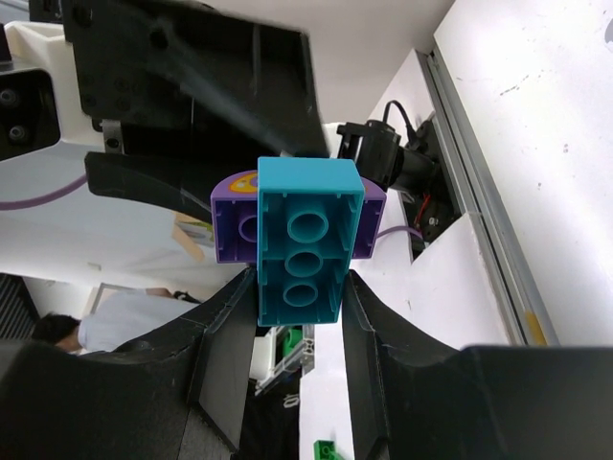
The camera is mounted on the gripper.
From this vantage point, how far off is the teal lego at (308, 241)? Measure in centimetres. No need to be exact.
12 cm
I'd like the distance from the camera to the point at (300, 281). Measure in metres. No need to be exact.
0.13 m
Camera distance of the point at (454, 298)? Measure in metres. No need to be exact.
0.45 m
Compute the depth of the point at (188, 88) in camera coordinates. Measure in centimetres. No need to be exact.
15 cm
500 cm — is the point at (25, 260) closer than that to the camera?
Yep
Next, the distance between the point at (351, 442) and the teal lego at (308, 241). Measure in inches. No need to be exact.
23 in
